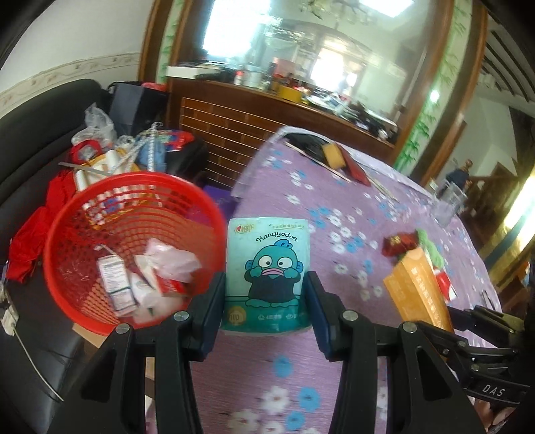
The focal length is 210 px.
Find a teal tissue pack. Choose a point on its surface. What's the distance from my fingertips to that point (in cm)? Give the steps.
Where the fingertips would meet: at (265, 276), depth ≈ 13.1 cm
Teal tissue pack: at (268, 250), depth ≈ 11.8 cm
Ahead = object depth - fingertip depth = 11.8 - 13.1 = -1.3 cm
Right of the fingertips ≈ 0.2 cm
Down from the fingertips ≈ -1.9 cm
Total distance = √(ahead² + right² + down²) = √((-1.3)² + 0.2² + (-1.9)²) = 2.3 cm
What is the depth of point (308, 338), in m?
0.178
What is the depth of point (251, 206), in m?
0.301
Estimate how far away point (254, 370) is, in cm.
14.1
